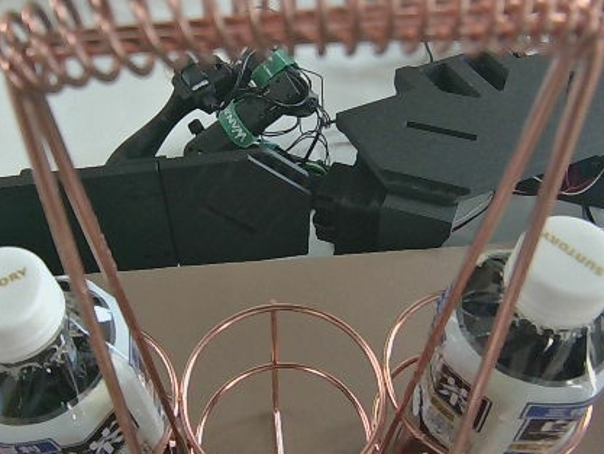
Question: What's the difference between how far point [430, 250] is and how far point [55, 306] is from the camera?
Answer: roughly 0.274 meters

Question: Is point [252, 212] nearer to the camera than point [54, 0], or the other way round?
Answer: point [54, 0]

Question: depth of point [471, 36]
Answer: roughly 0.104 meters

Question: Could you estimate how far point [233, 251] is from the camera?
Answer: roughly 0.524 meters

Question: Determine whether point [113, 202] is positioned at a distance of less than 1.1 meters from the camera. (yes/no)
Answer: yes

Question: How far are point [252, 212] and point [113, 202] from each other?
Answer: roughly 0.101 meters

